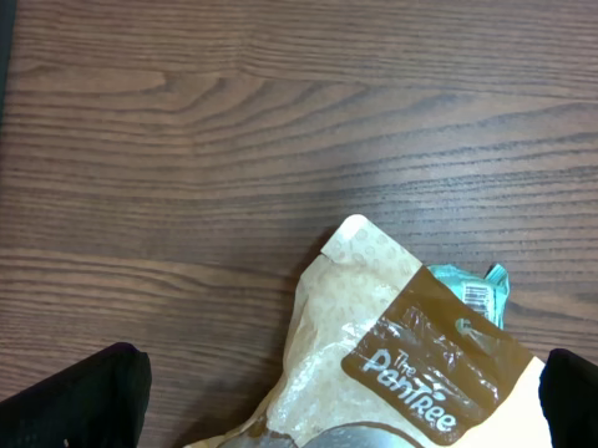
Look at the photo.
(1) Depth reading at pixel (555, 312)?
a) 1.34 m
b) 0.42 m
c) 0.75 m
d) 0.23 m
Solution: d
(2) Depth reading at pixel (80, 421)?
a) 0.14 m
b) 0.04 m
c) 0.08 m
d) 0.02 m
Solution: c
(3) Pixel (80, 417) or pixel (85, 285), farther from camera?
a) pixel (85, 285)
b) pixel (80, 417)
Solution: a
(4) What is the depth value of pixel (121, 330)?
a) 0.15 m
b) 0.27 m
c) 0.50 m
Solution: b
